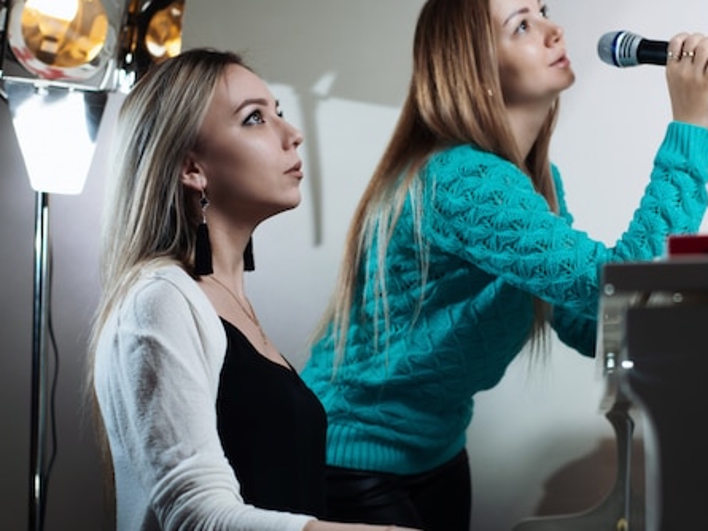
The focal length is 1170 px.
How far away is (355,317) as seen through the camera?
6.12 feet

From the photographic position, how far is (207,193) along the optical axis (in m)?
1.54

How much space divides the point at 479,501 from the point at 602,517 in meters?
0.52

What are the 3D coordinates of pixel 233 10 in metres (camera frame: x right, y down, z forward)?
(-0.27, -0.56, 2.60)

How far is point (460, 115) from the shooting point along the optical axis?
5.96 feet

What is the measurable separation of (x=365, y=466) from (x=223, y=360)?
1.72 feet

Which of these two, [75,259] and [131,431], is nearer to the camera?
[131,431]

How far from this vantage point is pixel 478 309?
178 cm

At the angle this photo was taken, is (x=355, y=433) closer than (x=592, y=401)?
Yes

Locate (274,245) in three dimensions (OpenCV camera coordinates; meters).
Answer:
(-0.17, -0.04, 2.56)

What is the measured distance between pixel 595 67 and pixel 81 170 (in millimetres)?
1060

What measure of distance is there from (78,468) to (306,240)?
693 mm

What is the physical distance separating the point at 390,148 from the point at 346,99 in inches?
25.1

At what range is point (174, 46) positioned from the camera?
2.26m

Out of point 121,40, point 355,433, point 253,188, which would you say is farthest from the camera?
point 121,40

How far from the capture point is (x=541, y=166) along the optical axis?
208 cm

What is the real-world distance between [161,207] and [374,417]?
52cm

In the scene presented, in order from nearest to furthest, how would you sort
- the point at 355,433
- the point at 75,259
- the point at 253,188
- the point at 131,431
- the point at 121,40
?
1. the point at 131,431
2. the point at 253,188
3. the point at 355,433
4. the point at 121,40
5. the point at 75,259

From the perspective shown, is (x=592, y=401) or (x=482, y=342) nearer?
(x=482, y=342)

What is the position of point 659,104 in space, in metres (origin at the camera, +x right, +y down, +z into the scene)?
(0.63, -0.33, 2.40)

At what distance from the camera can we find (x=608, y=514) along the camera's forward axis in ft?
6.45

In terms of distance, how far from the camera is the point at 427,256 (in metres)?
1.76

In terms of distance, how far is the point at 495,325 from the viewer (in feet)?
5.92
